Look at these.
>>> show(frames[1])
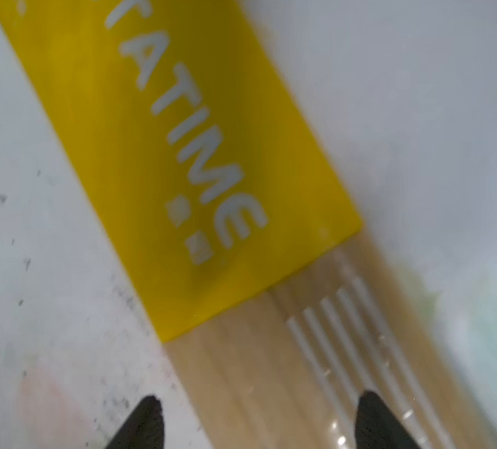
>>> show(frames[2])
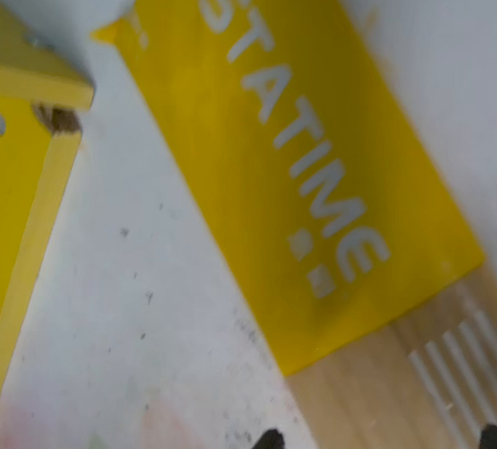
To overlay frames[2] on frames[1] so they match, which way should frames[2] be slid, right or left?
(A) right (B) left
(B) left
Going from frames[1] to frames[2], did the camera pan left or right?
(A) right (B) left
(B) left
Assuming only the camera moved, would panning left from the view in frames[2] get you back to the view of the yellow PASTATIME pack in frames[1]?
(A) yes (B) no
(B) no
